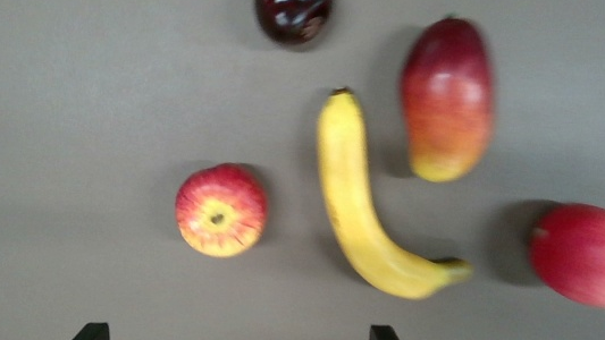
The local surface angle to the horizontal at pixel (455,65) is 10 degrees.
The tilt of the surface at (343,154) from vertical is 85 degrees.
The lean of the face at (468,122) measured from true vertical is 77 degrees.
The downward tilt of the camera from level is 83 degrees.
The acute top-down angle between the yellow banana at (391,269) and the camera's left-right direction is 54 degrees.
